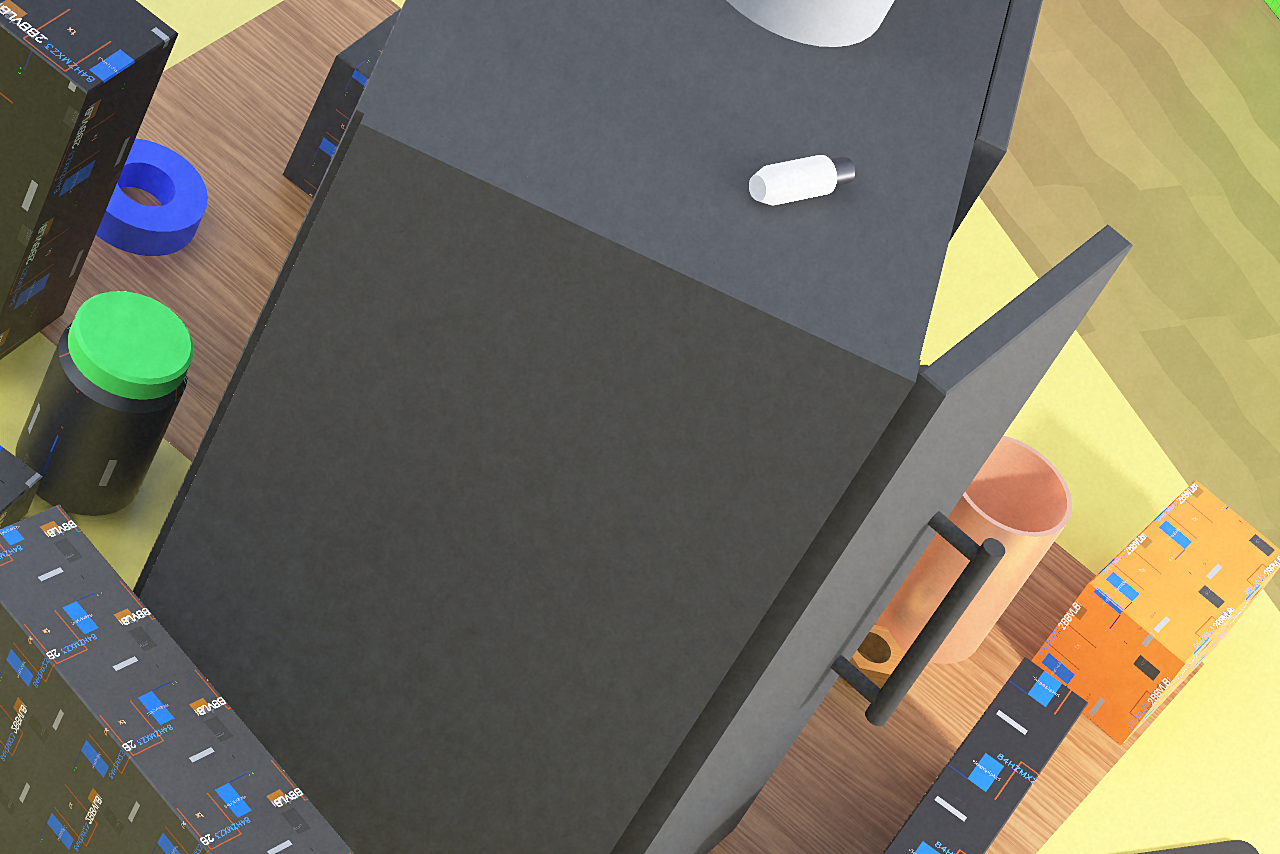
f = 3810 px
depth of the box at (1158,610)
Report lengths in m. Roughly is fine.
2.0 m
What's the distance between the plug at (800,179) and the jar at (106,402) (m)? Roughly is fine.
0.4 m
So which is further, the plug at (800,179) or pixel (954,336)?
pixel (954,336)
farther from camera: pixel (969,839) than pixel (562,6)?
yes
